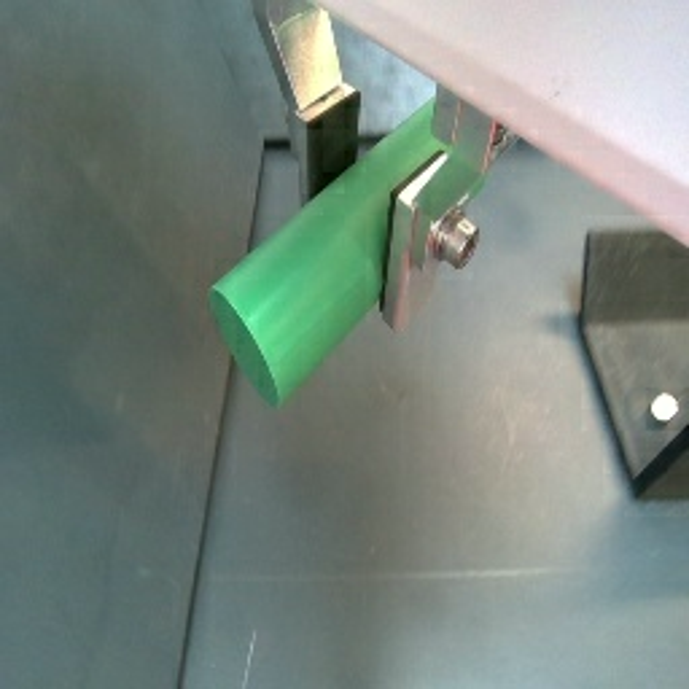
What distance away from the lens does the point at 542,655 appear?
17.5cm

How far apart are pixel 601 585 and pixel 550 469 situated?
43mm

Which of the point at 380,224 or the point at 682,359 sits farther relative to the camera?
the point at 682,359

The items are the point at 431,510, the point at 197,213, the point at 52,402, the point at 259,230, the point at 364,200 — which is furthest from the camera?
the point at 259,230

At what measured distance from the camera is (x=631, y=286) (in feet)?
0.779

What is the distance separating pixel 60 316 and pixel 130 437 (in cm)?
4.8

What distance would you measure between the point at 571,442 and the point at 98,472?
8.84 inches

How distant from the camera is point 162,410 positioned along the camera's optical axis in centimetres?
20.0

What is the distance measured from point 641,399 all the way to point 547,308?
0.206 feet

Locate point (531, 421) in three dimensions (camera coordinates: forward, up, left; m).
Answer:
(0.224, -0.030, -0.104)

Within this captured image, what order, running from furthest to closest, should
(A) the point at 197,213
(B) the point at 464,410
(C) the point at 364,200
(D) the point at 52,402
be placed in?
(A) the point at 197,213 > (B) the point at 464,410 > (D) the point at 52,402 > (C) the point at 364,200

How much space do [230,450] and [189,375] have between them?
0.036 m

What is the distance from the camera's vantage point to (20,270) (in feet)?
0.558

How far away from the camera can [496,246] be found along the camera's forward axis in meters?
0.284

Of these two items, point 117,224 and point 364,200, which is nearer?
point 364,200

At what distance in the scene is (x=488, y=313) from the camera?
258mm

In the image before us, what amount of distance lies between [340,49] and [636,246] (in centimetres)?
23.0

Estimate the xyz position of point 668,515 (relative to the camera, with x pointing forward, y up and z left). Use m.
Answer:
(0.199, -0.060, -0.158)

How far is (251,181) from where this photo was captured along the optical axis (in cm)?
30.8

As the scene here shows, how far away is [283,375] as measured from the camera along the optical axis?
4.68 inches

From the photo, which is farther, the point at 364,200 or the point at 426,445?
the point at 426,445

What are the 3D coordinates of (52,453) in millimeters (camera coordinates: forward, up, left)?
(160, -30, 109)

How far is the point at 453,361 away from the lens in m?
0.243
